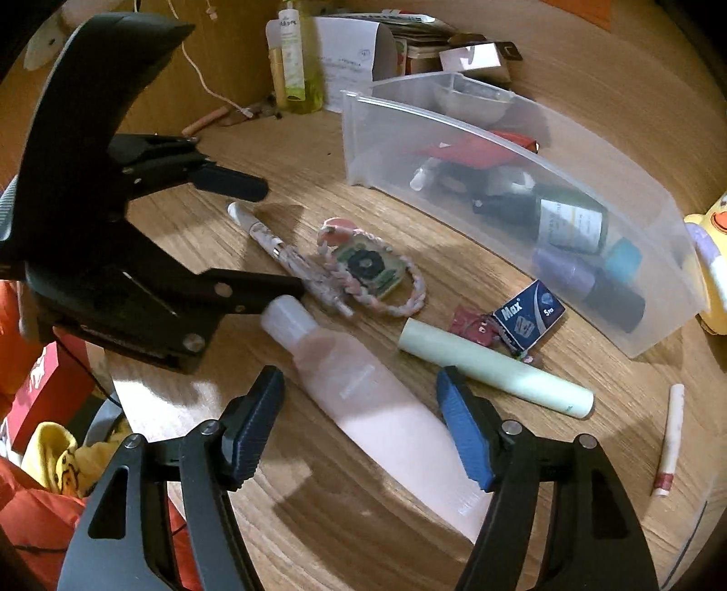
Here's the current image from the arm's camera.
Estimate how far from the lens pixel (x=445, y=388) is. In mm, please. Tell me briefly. The camera is separated from pixel (x=445, y=388) by 105 mm.
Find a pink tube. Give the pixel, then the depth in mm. (x=377, y=400), 106 mm
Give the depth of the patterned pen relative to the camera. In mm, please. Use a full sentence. The patterned pen appears at a camera distance of 163 mm.
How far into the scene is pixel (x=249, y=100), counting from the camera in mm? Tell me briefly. The camera depth at pixel (x=249, y=100) is 359 mm.
